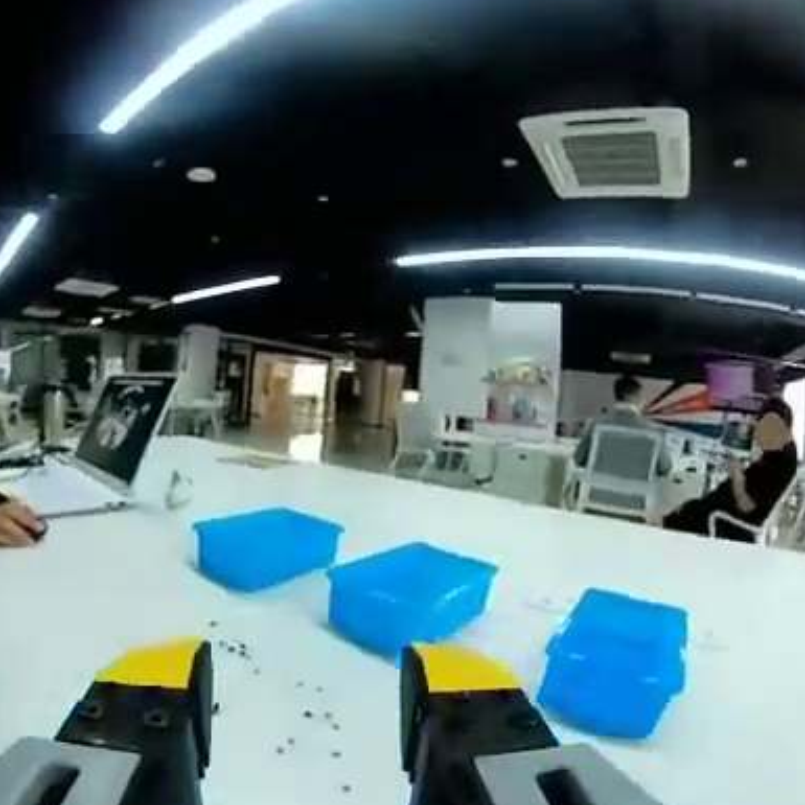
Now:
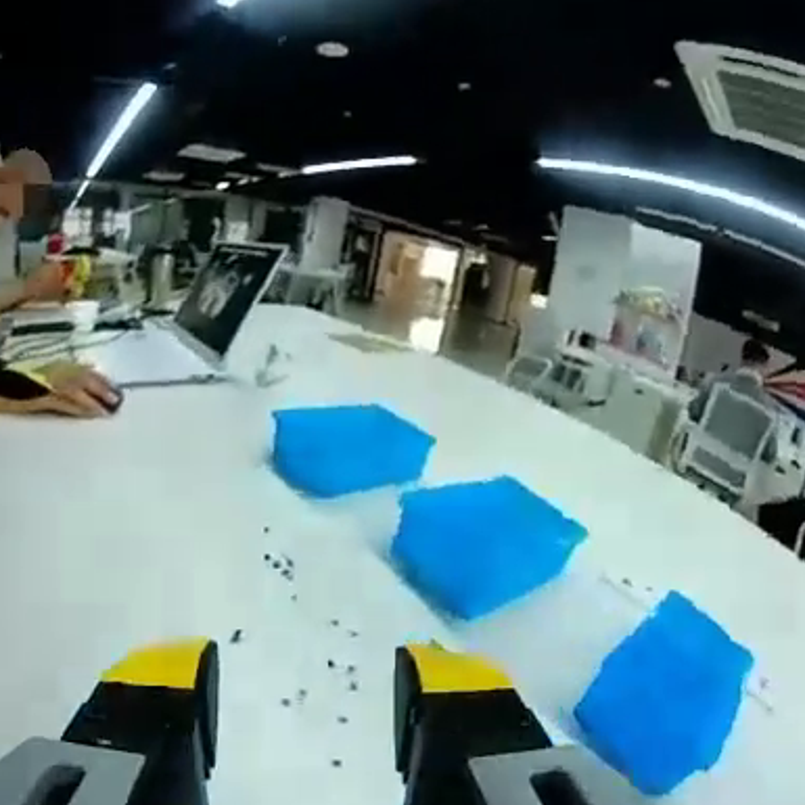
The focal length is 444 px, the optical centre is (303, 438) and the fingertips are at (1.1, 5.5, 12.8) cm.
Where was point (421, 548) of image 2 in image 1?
[355, 613]
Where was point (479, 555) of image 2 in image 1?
[408, 607]
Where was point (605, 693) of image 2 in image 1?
[557, 677]
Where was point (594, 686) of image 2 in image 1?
[546, 674]
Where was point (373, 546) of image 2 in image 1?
[312, 619]
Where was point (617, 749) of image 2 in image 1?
[582, 714]
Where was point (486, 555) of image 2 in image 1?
[414, 606]
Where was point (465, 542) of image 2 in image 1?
[393, 600]
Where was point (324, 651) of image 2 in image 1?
[297, 707]
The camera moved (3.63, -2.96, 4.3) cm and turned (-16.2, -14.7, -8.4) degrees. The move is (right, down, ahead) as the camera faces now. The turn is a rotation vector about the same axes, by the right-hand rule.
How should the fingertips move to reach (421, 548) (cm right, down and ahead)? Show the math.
Same point in image 1: (355, 613)
Lens distortion: too large to triangulate
Depth by eye ≈ 35.0 cm
Right of the camera ≈ 9.8 cm
Down from the camera ≈ 9.2 cm
From the fingertips = (right, down, depth) - fingertips = (9.8, 9.2, 35.0) - (1.1, 5.5, 12.8) = (8.7, 3.7, 22.2) cm
Is that point where the fingertips would close? no
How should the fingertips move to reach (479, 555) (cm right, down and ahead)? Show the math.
Same point in image 1: (408, 607)
Lens distortion: too large to triangulate
Depth by eye ≈ 31.2 cm
Right of the camera ≈ 13.5 cm
Down from the camera ≈ 9.0 cm
From the fingertips = (right, down, depth) - fingertips = (13.5, 9.0, 31.2) - (1.1, 5.5, 12.8) = (12.4, 3.5, 18.4) cm
Is that point where the fingertips would close? no
